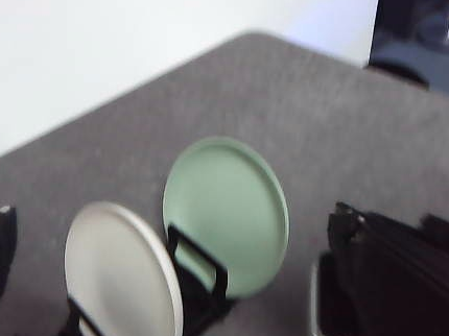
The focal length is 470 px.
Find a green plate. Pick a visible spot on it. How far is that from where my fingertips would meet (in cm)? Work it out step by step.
Where the fingertips would meet: at (174, 220), depth ≈ 13.3 cm
Green plate: at (223, 199), depth ≈ 63.8 cm
Forward = object depth − fingertip depth = 63.8 − 13.3 = 50.5 cm
Right of the fingertips ≈ 6.6 cm
Down from the fingertips ≈ 7.4 cm
Distance = √(forward² + right² + down²) = √(50.5² + 6.6² + 7.4²) = 51.5 cm
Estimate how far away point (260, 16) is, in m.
1.293
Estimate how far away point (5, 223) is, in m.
0.122
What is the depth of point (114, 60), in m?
1.016
